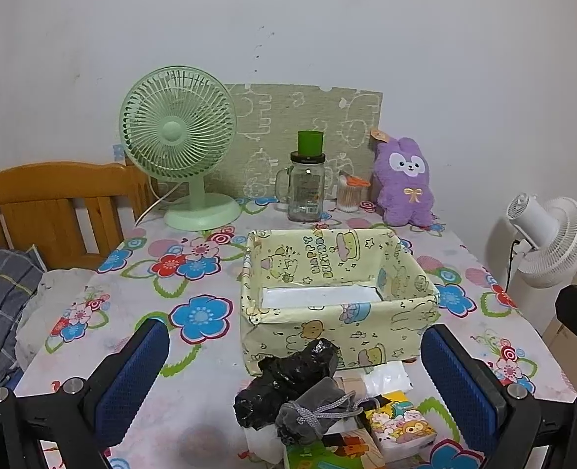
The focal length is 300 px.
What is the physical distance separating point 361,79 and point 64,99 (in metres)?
0.790

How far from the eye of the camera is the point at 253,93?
0.649 m

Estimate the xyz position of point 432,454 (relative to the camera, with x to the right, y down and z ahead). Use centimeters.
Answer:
(13.4, 20.6, 20.6)

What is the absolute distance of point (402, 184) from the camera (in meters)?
0.625

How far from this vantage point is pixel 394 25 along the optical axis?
1.860 feet

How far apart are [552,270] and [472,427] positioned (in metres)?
0.817

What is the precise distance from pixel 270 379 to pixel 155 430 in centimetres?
13.2

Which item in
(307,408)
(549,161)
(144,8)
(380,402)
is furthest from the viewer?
(549,161)

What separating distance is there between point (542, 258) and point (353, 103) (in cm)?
66.1

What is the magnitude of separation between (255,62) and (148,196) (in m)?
0.419

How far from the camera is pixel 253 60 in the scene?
61.3 cm

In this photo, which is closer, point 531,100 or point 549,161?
point 531,100

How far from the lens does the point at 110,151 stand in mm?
689

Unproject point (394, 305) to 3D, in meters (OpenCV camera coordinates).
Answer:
(0.097, 0.066, 0.264)

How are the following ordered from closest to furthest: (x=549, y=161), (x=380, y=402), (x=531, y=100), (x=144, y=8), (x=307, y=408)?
1. (x=307, y=408)
2. (x=380, y=402)
3. (x=144, y=8)
4. (x=531, y=100)
5. (x=549, y=161)

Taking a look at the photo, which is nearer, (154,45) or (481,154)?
(154,45)

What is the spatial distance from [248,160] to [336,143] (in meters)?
0.218

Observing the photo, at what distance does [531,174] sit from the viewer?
0.732 metres

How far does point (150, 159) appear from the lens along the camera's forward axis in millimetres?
488

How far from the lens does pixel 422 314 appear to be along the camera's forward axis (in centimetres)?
27.4

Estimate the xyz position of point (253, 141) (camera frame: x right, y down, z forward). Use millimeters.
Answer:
(-84, -222, 704)

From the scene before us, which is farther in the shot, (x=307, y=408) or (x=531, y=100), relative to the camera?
(x=531, y=100)

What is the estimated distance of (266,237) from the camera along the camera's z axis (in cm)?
38.5
